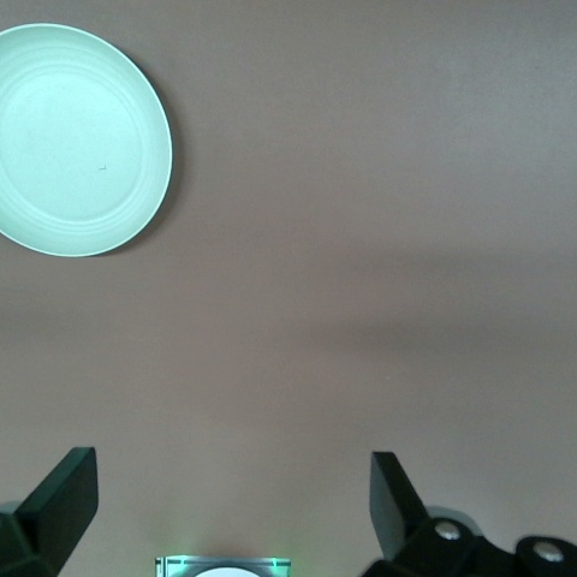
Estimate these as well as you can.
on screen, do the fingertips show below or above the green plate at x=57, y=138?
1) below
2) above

1) below

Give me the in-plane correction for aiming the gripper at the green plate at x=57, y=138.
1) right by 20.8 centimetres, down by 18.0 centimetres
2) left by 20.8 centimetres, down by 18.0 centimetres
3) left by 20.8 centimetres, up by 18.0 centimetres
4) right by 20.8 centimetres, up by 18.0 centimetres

3) left by 20.8 centimetres, up by 18.0 centimetres

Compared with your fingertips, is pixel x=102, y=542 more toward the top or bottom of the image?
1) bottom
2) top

1) bottom

